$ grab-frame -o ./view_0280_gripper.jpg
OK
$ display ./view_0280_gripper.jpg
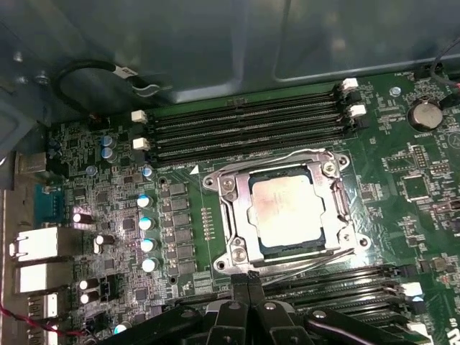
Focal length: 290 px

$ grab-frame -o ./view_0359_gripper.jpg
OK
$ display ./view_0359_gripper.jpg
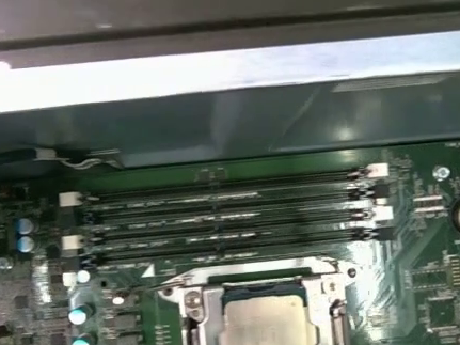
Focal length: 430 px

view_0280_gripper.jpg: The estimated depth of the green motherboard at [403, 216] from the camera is 0.19 m.
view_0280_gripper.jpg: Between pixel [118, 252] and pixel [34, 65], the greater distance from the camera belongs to pixel [118, 252].
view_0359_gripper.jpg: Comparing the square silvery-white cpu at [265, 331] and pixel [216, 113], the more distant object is the square silvery-white cpu at [265, 331].
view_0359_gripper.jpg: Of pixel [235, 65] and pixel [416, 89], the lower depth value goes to pixel [235, 65].
